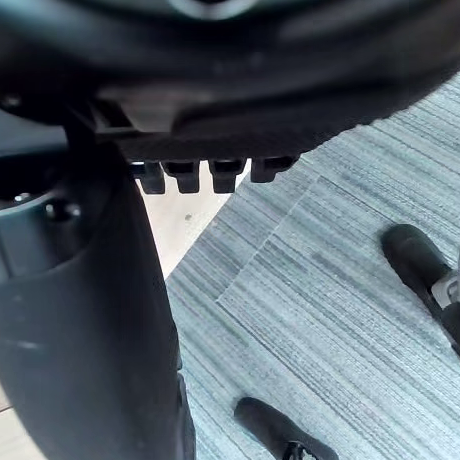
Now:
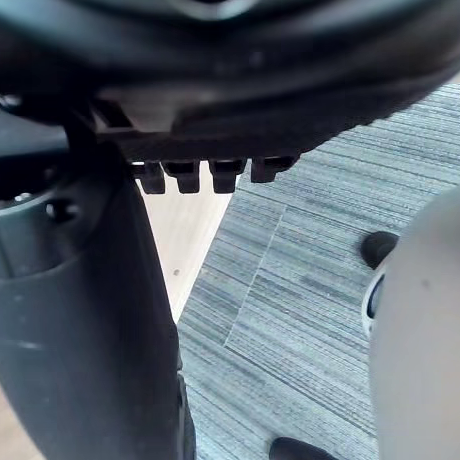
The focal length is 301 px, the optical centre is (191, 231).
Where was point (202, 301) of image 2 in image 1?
[204, 254]
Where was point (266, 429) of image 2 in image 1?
[237, 387]
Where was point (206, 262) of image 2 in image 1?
[218, 215]
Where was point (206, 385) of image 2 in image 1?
[188, 334]
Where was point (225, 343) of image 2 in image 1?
[217, 299]
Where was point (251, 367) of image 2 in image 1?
[237, 327]
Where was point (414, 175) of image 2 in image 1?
[458, 177]
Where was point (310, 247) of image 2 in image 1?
[331, 225]
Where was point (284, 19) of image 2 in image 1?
on the gripper
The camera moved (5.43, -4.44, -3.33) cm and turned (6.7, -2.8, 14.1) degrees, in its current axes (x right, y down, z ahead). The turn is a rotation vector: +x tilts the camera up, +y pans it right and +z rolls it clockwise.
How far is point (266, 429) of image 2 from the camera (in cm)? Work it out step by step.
Match in image 1: (237, 387)
Lens distortion: small
Corrected for the turn = (237, 387) rotated by (-6.7, 2.8, -14.1) degrees = (300, 417)
Parallax in x = 300 − 266 = 34 px
Pixels from centre = 300 − 191 = 109 px
Depth = (focal length × move right − pixels from centre × move ahead) / parallax = (301 × 5.43 − 109 × (-3.33)) / 34 = (1634.43 − (-362.97)) / 34 = 1997.4 / 34 = 58.7 cm
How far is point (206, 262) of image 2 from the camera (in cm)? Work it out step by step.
Match in image 1: (218, 215)
Lens distortion: small
Corrected for the turn = (218, 215) rotated by (-6.7, 2.8, -14.1) degrees = (232, 242)
Parallax in x = 232 − 206 = 26 px
Pixels from centre = 232 − 191 = 41 px
Depth = (focal length × move right − pixels from centre × move ahead) / parallax = (301 × 5.43 − 41 × (-3.33)) / 26 = (1634.43 − (-136.53)) / 26 = 1770.96 / 26 = 68.1 cm
